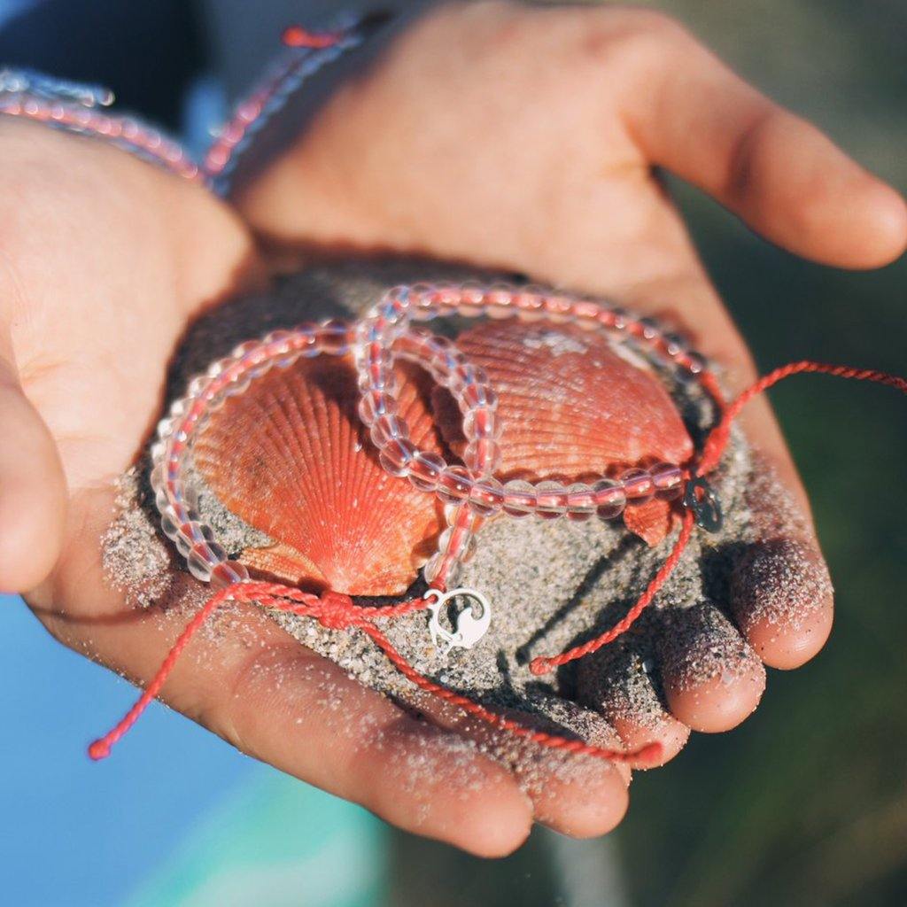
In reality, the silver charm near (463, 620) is 10 millimetres wide.
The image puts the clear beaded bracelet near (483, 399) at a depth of 242 millimetres.
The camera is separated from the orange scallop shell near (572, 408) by 246 millimetres.
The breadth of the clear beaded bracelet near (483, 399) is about 61 millimetres.
